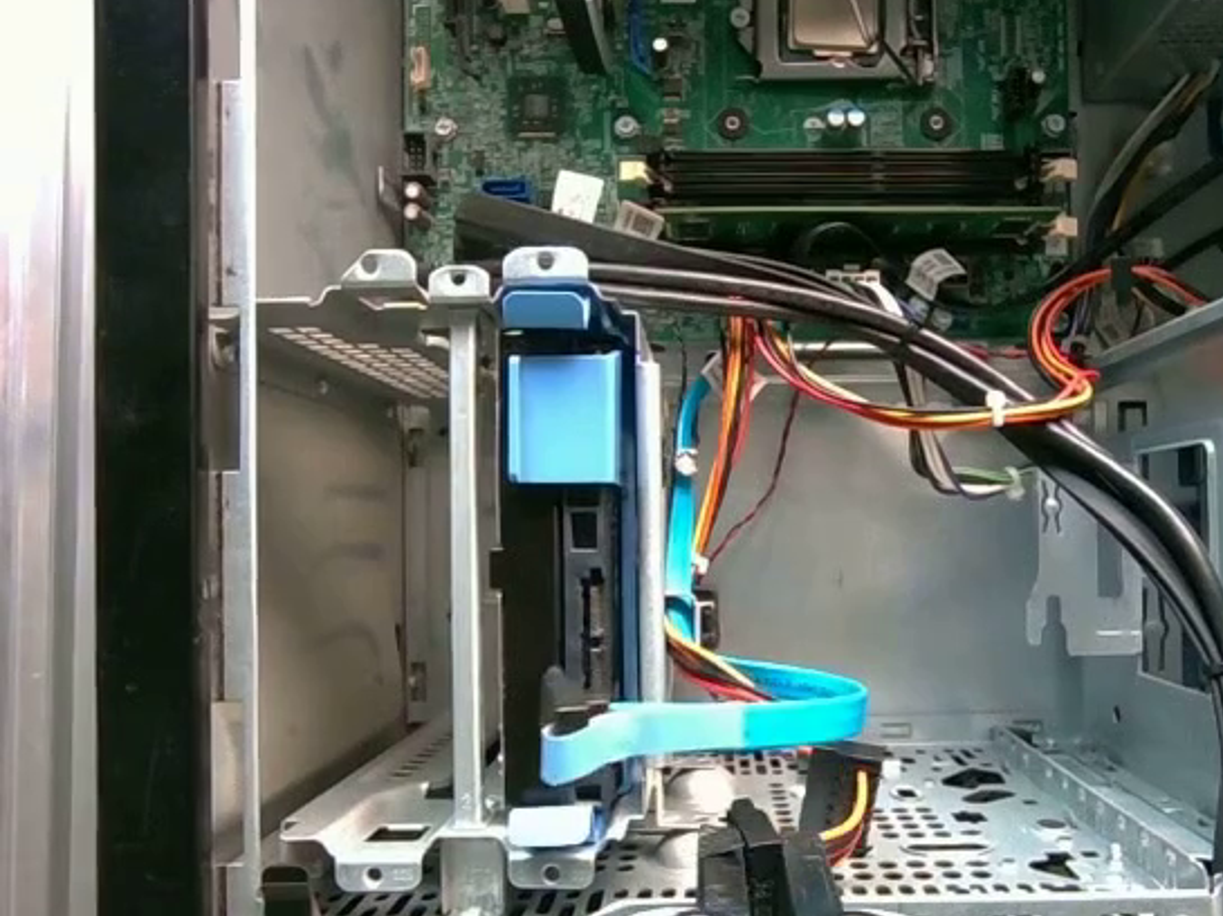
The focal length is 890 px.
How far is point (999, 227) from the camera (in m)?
0.302
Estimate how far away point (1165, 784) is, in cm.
26.5
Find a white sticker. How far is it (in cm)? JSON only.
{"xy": [575, 191], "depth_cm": 25.3}
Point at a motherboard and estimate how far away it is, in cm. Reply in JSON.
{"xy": [824, 120], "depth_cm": 32.2}
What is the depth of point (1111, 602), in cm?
27.9
